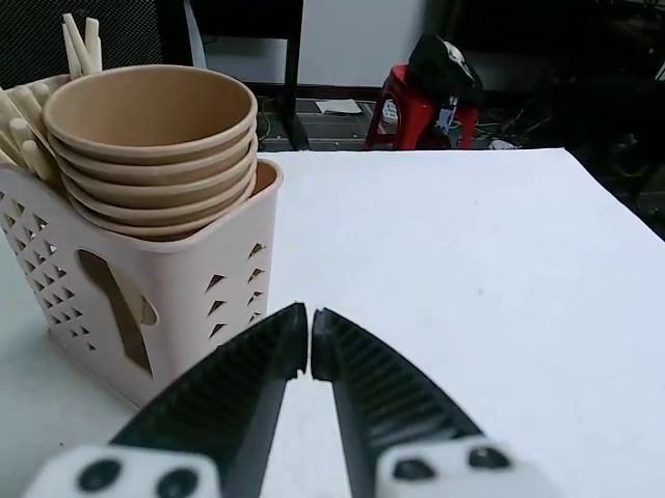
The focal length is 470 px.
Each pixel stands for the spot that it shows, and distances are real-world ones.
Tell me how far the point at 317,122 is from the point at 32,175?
147.7cm

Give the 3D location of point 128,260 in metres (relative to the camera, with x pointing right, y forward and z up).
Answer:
(-0.072, 0.172, -0.008)

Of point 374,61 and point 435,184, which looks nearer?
point 435,184

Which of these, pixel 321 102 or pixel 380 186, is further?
pixel 321 102

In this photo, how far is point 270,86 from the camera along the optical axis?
1575 mm

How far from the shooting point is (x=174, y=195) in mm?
156

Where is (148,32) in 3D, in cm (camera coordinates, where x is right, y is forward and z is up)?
(-19.7, 52.2, 22.8)

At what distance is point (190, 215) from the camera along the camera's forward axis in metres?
0.163

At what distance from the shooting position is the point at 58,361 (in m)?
0.302

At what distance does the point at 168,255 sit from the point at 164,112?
2.86 inches

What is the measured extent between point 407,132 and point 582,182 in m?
0.642

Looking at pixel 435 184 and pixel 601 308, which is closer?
pixel 601 308

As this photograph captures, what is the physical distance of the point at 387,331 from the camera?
333 mm

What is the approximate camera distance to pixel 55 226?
193 mm

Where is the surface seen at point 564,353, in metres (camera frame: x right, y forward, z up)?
(0.165, 0.330, -0.079)

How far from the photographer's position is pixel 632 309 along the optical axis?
0.361 m

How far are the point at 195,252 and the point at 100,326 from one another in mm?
103

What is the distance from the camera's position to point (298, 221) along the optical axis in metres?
0.413

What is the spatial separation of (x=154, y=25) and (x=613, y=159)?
1093 mm

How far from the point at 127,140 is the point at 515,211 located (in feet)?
1.165

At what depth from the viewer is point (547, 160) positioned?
1.662 ft

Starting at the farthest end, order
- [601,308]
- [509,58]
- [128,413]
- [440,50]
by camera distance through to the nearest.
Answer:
[509,58] → [440,50] → [601,308] → [128,413]

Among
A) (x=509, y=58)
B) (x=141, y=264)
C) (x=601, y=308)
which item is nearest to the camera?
(x=141, y=264)
